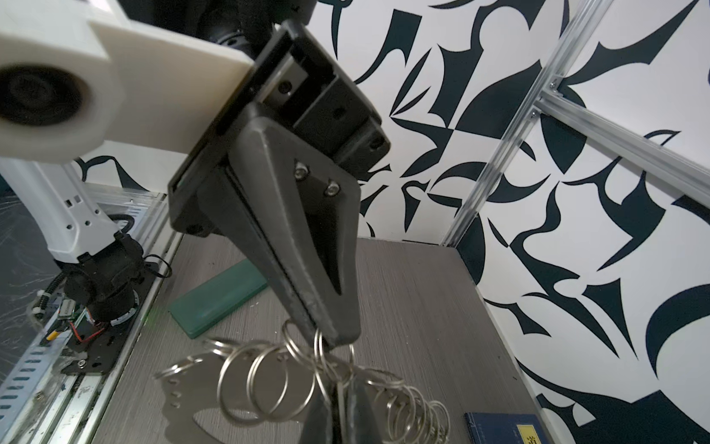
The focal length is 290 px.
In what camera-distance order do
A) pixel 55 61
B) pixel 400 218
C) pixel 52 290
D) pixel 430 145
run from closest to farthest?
pixel 55 61
pixel 52 290
pixel 430 145
pixel 400 218

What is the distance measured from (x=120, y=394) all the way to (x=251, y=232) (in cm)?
45.9

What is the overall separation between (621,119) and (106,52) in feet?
2.26

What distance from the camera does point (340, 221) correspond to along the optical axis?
13.1 centimetres

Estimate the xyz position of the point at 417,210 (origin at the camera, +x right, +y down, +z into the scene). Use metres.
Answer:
(0.177, -0.030, 0.834)

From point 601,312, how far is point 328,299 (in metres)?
0.60

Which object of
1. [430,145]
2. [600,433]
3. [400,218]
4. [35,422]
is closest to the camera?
[35,422]

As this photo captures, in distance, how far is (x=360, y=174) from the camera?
5.99 inches

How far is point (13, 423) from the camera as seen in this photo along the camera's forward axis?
0.32m

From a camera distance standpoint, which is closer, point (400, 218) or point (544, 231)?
point (544, 231)

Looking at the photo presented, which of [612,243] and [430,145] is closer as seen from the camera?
[612,243]

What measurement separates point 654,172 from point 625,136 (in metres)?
0.07

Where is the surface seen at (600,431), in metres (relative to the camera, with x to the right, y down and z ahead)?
(0.399, 0.318, 0.478)

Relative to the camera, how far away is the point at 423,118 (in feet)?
2.22

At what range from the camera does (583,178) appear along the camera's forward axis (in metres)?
0.56

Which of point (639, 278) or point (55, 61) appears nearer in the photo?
point (55, 61)

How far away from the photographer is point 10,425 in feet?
1.05

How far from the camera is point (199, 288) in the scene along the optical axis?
1.658 feet

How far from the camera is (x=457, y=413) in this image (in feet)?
1.62

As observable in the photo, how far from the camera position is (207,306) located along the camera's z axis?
487 millimetres

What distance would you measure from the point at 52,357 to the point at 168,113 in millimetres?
504

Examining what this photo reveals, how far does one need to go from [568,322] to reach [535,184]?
275 mm

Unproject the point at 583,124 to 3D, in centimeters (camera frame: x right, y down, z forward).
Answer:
(41.2, -16.4, 54.7)
